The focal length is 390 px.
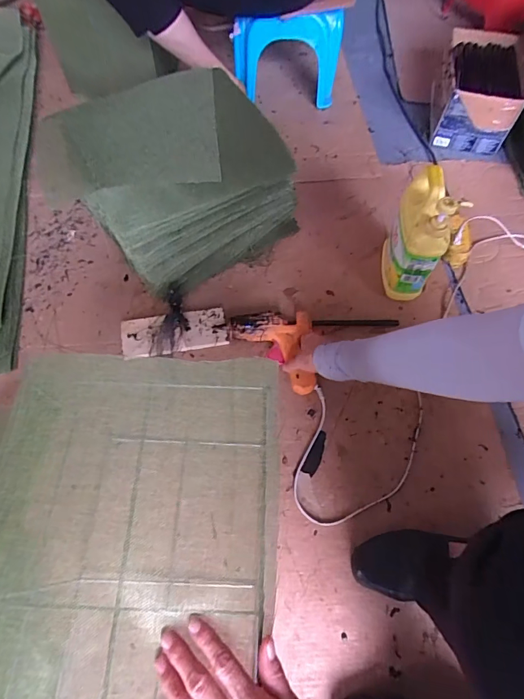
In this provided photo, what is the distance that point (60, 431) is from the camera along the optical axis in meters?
0.382

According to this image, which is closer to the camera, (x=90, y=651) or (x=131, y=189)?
(x=90, y=651)

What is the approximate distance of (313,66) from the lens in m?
1.123

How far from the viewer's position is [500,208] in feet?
2.969

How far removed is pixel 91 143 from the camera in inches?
26.18

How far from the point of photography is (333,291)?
803 mm

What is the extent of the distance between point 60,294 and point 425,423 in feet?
2.460

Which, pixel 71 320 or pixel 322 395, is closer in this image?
pixel 322 395

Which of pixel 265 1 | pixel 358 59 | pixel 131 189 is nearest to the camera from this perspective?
pixel 131 189

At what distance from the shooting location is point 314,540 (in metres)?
0.588

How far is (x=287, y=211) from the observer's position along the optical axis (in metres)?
0.834

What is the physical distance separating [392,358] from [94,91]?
109.3cm

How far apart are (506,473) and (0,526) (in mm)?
707

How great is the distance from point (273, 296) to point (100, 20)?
28.49 inches

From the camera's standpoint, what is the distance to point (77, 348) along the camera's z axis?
2.431 ft

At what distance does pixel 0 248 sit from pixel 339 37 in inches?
38.38

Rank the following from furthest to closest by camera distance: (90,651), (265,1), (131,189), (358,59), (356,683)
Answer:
(358,59), (265,1), (131,189), (356,683), (90,651)

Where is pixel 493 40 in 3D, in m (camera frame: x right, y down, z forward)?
(0.597, -0.797, 0.996)

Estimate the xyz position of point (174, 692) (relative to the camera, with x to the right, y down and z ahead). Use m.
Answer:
(-0.068, 0.267, 0.300)

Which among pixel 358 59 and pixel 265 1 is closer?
pixel 265 1

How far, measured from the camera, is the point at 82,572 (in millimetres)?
330

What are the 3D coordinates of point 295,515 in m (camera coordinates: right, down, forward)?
(0.052, 0.261, 0.606)

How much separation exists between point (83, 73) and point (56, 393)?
1.002 metres
